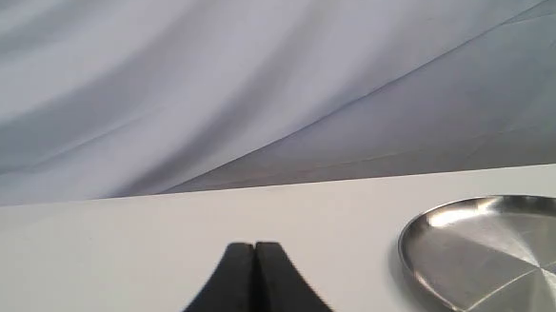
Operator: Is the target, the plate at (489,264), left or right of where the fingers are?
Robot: Right.
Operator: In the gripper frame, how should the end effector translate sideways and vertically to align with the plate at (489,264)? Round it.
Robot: Right by 23 cm / down by 18 cm.
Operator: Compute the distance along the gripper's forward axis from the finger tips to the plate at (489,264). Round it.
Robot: Approximately 30 cm.
